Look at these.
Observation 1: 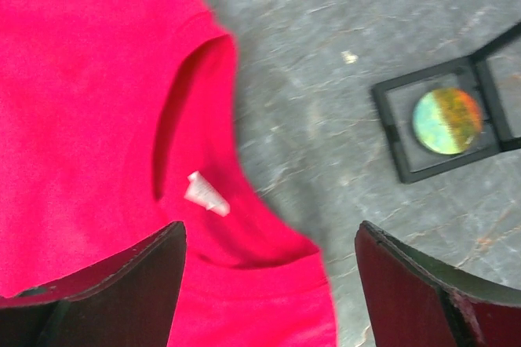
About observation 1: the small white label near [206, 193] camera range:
21.1 cm
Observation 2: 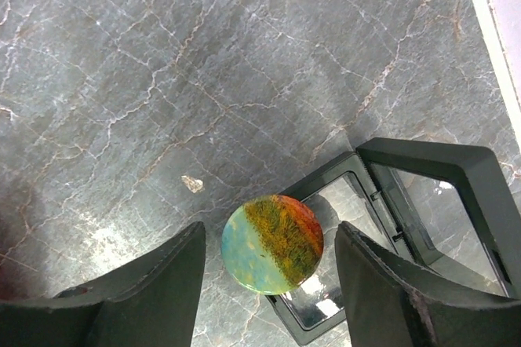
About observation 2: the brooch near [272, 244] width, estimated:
4.3 cm
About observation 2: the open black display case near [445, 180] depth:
9.8 cm
